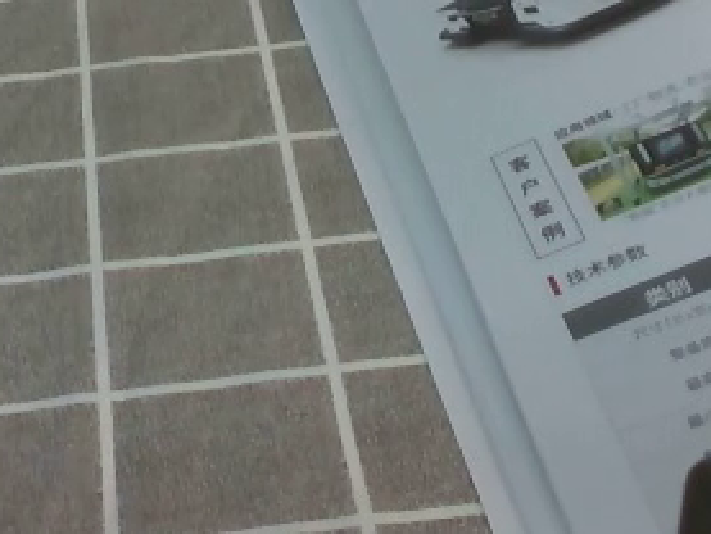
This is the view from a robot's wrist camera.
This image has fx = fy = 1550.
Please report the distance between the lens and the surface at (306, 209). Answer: 38.1 cm
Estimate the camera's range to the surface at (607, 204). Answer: 36.1 cm
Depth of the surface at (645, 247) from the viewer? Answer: 35.0 cm
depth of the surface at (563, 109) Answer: 38.6 cm
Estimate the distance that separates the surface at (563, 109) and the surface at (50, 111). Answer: 13.6 cm
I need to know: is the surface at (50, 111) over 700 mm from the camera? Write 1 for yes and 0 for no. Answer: 0
